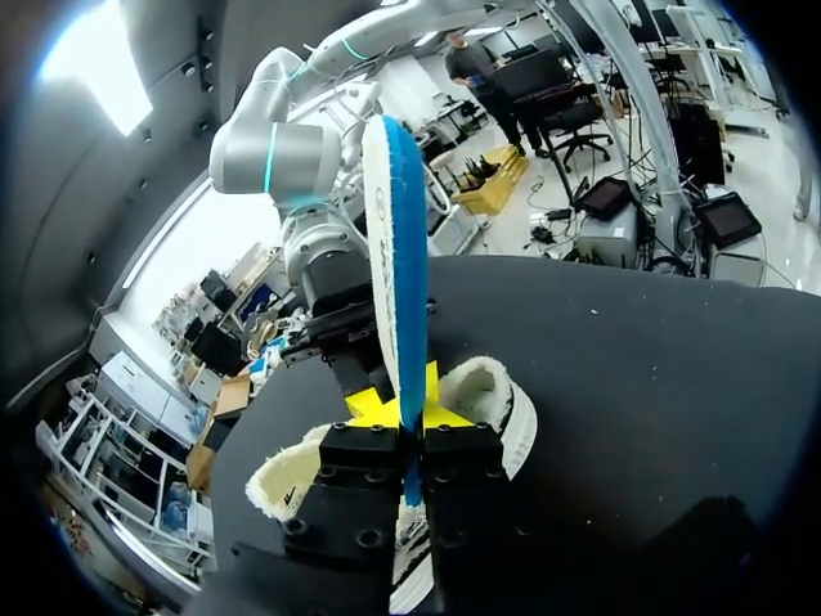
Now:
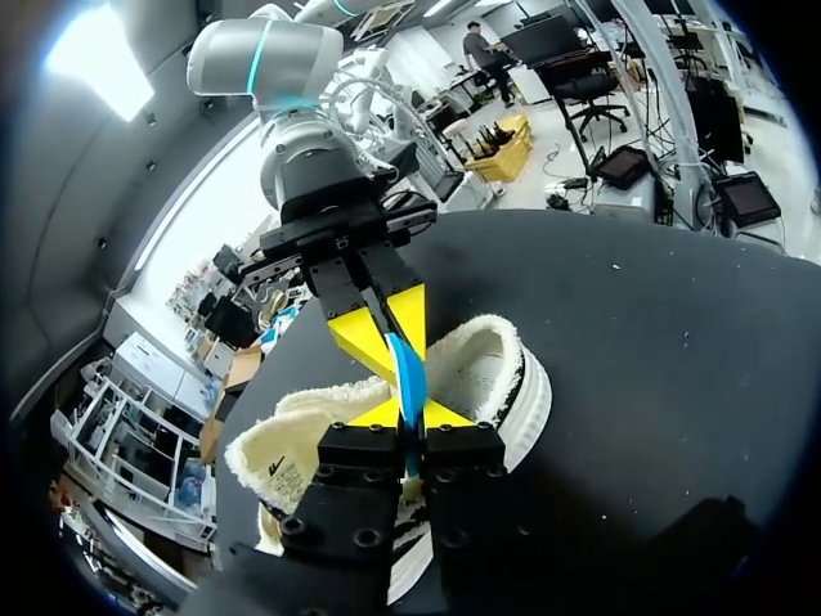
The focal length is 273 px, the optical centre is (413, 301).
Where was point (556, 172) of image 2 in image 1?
[540, 204]
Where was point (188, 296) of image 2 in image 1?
[174, 319]
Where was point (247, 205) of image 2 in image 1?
[238, 232]
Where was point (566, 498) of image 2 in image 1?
[554, 504]
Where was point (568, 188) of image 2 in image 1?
[552, 219]
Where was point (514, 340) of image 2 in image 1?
[504, 377]
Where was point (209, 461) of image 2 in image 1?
[195, 486]
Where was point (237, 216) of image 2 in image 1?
[226, 242]
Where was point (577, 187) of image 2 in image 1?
[560, 218]
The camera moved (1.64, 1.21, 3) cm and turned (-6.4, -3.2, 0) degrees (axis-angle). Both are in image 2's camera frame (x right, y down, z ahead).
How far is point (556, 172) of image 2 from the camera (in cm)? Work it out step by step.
Match in image 1: (540, 204)
Lens distortion: too large to triangulate
Estimated depth ≈ 157.6 cm
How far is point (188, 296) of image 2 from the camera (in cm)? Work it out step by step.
Match in image 1: (174, 319)
Lens distortion: too large to triangulate
Estimated depth ≈ 347.3 cm
